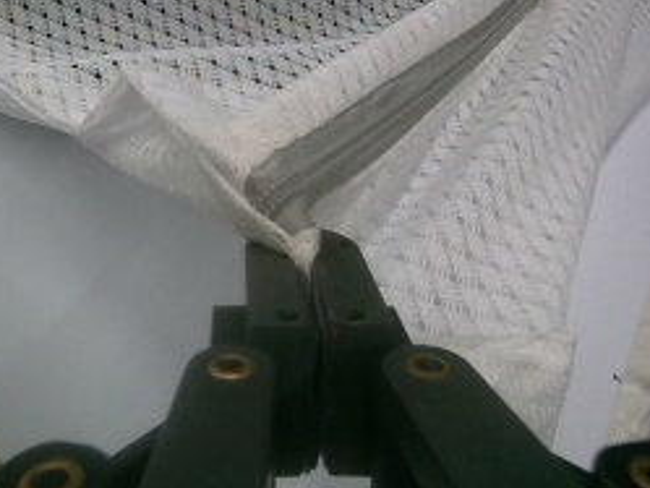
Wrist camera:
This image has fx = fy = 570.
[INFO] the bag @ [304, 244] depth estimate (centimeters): 11.8
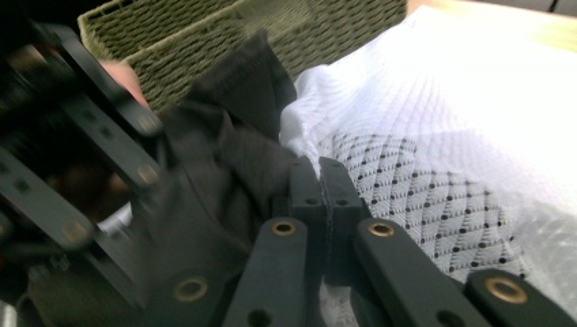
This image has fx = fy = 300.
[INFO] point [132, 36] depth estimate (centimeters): 45.8
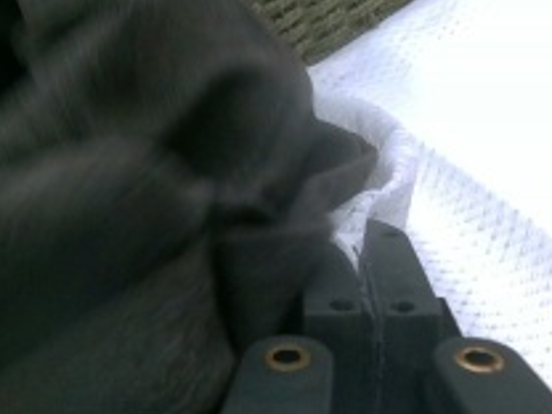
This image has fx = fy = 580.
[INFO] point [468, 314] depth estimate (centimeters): 20.5
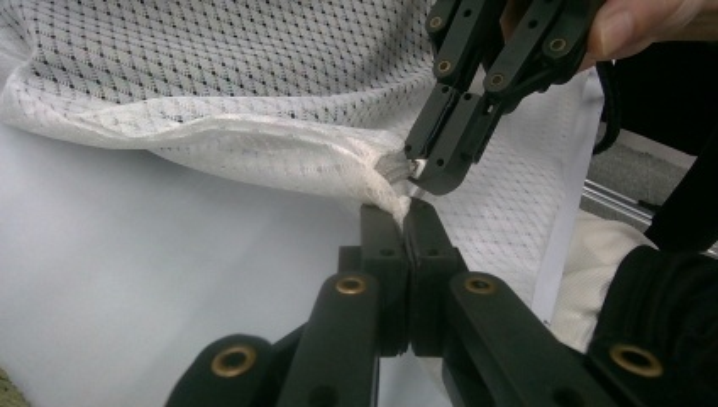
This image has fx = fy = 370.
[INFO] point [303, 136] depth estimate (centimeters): 12.7
